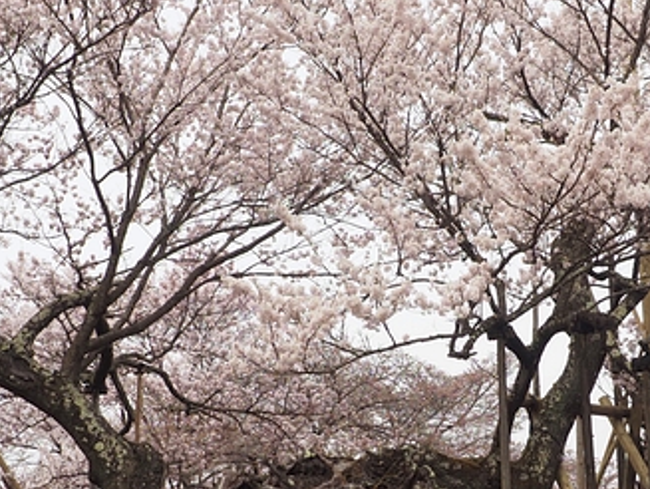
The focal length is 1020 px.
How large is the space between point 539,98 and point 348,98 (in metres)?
3.24

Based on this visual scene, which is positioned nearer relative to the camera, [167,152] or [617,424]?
[617,424]

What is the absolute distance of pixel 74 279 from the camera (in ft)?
47.2

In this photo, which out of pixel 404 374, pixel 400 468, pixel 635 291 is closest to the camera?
pixel 635 291

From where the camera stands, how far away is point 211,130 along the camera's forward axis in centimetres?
1024

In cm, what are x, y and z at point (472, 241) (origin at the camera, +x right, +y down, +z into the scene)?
(110, -2, 768)

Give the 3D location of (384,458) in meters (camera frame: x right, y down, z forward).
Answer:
(0.53, 1.91, 9.12)

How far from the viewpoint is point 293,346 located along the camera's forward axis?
740 cm

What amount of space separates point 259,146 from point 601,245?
4015 mm

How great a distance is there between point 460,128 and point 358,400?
7.18 meters

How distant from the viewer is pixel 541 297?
7.25 meters

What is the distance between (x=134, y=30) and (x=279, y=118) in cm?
159

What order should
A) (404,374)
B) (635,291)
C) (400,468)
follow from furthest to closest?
(404,374) > (400,468) > (635,291)

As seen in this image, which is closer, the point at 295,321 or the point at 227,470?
the point at 295,321

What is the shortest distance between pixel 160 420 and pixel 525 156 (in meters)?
9.45

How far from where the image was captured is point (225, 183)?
10.3m

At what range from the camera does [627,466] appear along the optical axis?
9.67 metres

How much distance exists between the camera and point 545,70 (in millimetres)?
10487

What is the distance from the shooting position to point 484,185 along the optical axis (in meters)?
7.54

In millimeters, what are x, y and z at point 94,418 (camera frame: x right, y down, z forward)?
(-2078, 1567, 9179)

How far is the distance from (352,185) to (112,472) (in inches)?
139

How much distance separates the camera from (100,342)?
30.1 ft
